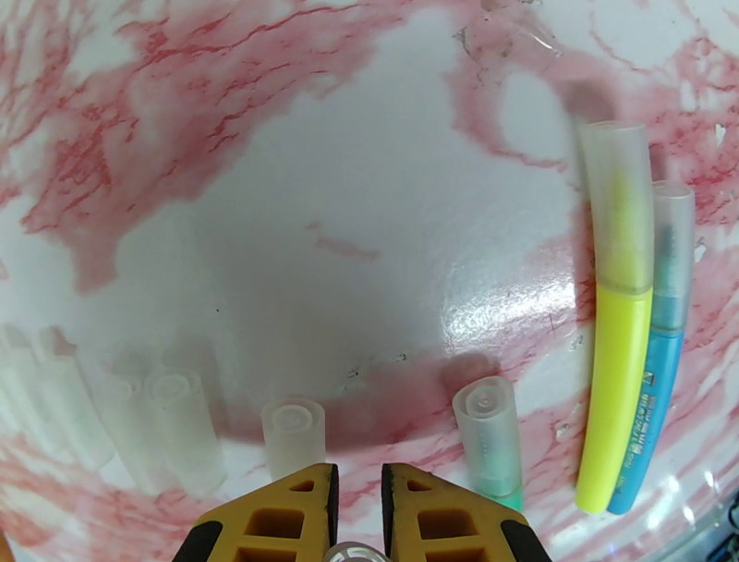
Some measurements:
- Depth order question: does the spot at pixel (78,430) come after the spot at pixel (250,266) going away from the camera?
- yes
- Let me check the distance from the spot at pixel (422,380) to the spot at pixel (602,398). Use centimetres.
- Approximately 5.1 centimetres.
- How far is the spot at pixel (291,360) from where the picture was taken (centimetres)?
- About 8.8 centimetres.
